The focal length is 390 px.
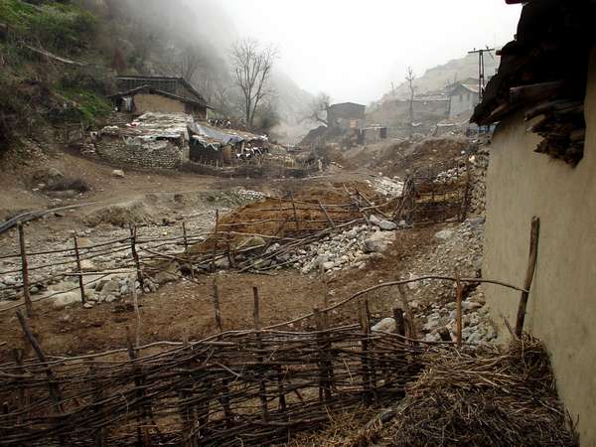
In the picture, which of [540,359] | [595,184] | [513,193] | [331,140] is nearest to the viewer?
[595,184]

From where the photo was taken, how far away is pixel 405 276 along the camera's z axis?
7.79 meters

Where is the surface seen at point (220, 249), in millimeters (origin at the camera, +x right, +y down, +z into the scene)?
(-2019, 681, 10133)

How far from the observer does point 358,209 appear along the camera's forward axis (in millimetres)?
11789

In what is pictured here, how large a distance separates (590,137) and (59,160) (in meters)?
19.4

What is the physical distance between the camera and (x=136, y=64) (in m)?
36.6

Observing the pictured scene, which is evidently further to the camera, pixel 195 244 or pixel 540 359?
pixel 195 244

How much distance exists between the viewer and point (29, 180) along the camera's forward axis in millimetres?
15125

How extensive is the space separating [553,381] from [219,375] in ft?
8.36

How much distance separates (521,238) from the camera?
12.4ft

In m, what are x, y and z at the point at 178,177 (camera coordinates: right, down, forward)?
(-6.07, -2.34, 19.86)

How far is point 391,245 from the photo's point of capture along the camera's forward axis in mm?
9148

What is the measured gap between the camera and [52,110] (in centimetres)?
2062

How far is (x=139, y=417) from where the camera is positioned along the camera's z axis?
324cm

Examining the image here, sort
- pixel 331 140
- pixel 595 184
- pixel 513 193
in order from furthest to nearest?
pixel 331 140
pixel 513 193
pixel 595 184

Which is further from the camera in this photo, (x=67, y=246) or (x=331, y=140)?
(x=331, y=140)

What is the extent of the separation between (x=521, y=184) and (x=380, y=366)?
2286 millimetres

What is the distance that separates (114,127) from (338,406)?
21639mm

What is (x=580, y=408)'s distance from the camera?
244cm

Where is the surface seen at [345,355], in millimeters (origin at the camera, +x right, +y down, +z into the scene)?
(411, 1147, 3412)

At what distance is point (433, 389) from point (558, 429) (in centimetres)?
79

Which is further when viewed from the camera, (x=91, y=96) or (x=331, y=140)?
(x=331, y=140)

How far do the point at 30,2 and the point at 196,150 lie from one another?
71.7ft
